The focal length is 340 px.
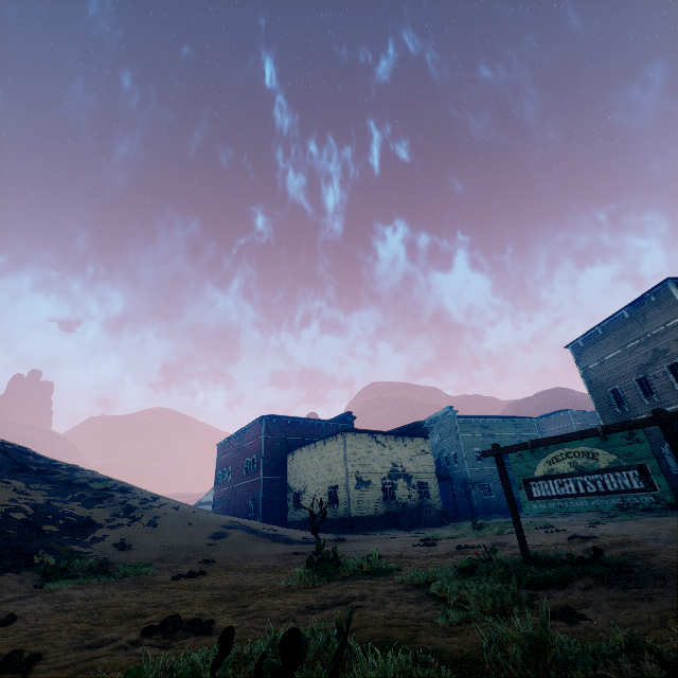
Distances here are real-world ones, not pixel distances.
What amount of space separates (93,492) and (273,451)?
19.0 metres

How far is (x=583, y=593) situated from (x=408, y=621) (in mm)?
2530

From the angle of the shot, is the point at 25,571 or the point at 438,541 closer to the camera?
the point at 25,571

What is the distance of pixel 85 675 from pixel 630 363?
2653cm

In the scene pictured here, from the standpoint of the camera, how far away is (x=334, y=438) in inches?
1109

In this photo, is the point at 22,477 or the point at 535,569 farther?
the point at 22,477

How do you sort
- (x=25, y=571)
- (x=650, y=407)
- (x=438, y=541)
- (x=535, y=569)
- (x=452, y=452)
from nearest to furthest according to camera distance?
(x=535, y=569)
(x=25, y=571)
(x=438, y=541)
(x=650, y=407)
(x=452, y=452)

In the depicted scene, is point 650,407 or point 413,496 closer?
point 650,407

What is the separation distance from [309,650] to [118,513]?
57.5ft

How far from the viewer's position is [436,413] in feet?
155

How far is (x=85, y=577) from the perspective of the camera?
9469 mm

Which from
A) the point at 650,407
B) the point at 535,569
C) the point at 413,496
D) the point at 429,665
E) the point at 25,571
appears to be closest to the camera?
the point at 429,665

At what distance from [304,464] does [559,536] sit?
76.8ft

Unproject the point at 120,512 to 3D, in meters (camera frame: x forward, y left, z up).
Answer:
(16.34, 10.55, -8.35)

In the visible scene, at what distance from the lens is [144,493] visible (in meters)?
20.0

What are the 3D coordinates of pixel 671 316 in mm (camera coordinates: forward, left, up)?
(18141, -17772, 1219)

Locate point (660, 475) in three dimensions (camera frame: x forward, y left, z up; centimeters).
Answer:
(513, -486, -206)

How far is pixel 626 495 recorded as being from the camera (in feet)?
17.7

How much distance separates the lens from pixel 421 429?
108 feet

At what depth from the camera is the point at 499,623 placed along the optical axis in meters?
3.65

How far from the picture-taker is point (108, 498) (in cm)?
1750

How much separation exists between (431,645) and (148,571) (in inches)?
388

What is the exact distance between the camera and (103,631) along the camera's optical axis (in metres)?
4.47
